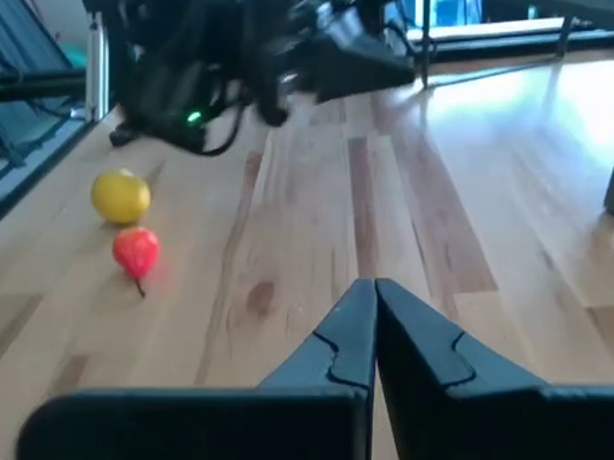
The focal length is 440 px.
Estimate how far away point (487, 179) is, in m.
0.38
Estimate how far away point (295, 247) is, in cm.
32.4
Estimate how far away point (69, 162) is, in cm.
46.9
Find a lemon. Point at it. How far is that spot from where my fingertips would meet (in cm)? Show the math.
Where the fingertips would meet: at (380, 293), depth ≈ 10.9 cm
Lemon: at (119, 189), depth ≈ 34.7 cm
Forward = object depth − fingertip depth = 34.7 − 10.9 = 23.8 cm
Right of the fingertips ≈ -18.6 cm
Down from the fingertips ≈ -4.2 cm
Total distance = √(forward² + right² + down²) = √(23.8² + (-18.6)² + (-4.2)²) = 30.5 cm
